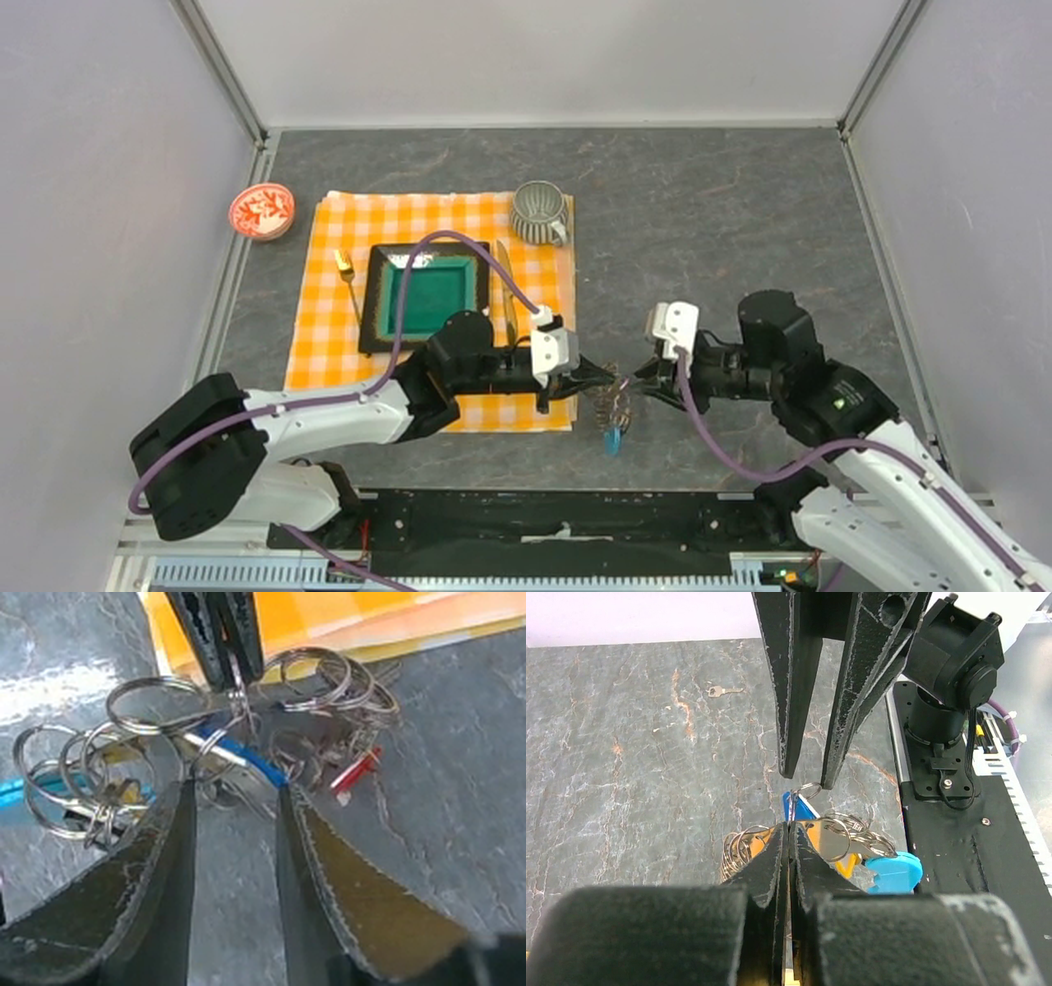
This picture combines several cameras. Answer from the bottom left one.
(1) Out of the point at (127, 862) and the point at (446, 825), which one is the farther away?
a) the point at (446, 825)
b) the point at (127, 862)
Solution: a
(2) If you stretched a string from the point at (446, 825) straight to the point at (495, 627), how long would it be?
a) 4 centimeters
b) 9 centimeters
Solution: b
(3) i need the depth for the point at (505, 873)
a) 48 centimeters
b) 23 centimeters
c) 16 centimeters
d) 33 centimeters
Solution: d
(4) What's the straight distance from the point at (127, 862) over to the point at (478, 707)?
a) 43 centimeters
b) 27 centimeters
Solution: b
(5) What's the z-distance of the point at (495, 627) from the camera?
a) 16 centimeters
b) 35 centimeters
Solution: b
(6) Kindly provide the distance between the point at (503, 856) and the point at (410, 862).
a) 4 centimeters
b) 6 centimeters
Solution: a
